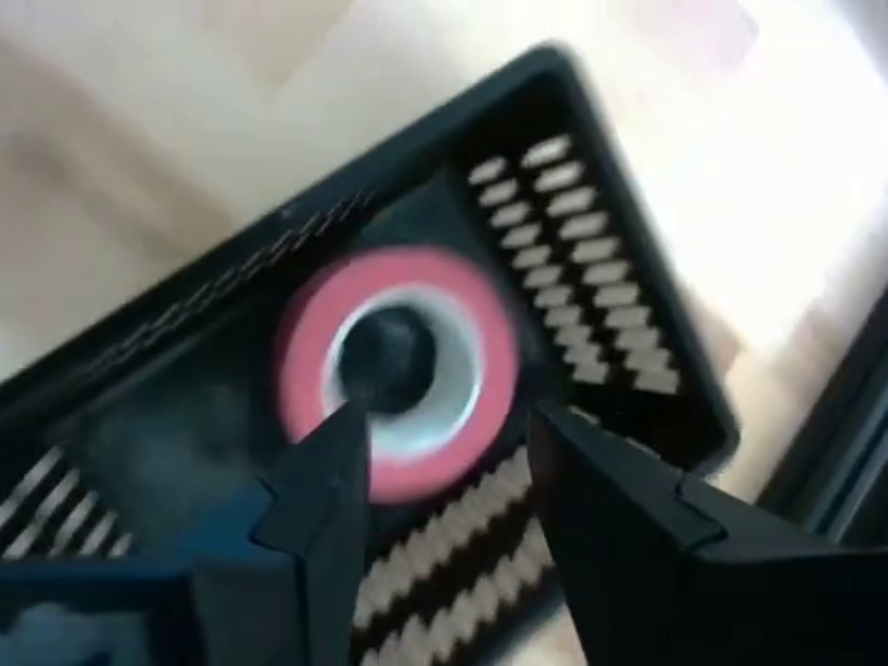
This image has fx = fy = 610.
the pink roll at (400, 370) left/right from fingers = Left by 0.012 m.
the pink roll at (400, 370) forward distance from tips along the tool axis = 0.058 m.
